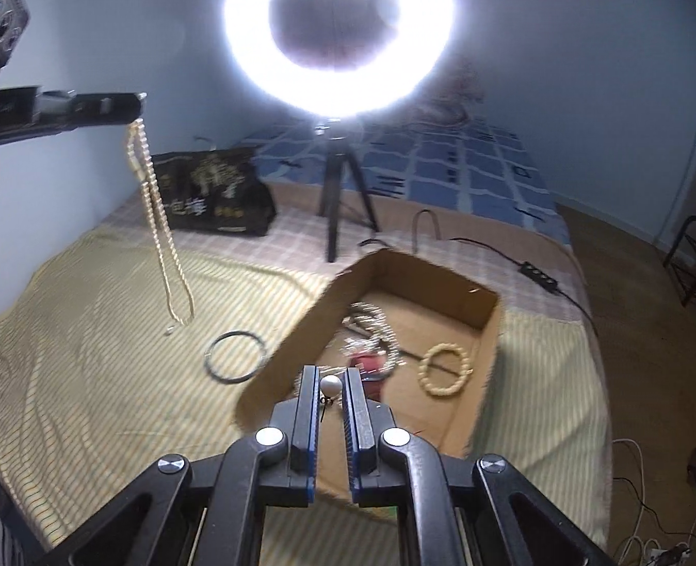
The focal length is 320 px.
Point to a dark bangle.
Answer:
(235,356)

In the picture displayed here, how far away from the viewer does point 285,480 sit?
0.07m

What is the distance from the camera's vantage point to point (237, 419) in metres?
0.23

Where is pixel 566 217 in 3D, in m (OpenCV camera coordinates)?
(1.168, -0.352, 1.369)

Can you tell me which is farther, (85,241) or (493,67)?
(493,67)

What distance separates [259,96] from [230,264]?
0.91m

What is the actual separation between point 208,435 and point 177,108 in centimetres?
83.2

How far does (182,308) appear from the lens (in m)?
0.39

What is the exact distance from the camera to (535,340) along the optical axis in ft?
1.17

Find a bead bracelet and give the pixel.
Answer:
(445, 368)

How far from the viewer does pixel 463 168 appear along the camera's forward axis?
83.1 cm

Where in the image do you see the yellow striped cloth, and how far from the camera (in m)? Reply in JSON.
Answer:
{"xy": [91, 372], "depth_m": 0.298}

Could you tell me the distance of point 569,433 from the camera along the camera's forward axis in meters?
0.26

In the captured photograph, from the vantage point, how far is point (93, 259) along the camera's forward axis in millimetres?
452

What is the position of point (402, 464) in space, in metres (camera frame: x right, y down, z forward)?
(0.015, 0.046, 0.071)

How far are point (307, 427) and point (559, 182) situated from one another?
1879mm

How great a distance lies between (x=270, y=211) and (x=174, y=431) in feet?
1.26

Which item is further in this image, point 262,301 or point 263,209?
point 263,209

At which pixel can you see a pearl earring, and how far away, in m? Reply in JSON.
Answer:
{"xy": [330, 387], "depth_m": 0.118}

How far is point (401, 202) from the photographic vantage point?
1.995 ft

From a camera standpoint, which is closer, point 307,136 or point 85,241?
point 85,241

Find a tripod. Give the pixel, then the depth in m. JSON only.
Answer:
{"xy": [333, 182], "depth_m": 0.439}

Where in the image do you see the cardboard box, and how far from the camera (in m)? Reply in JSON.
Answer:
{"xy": [426, 294], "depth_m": 0.387}
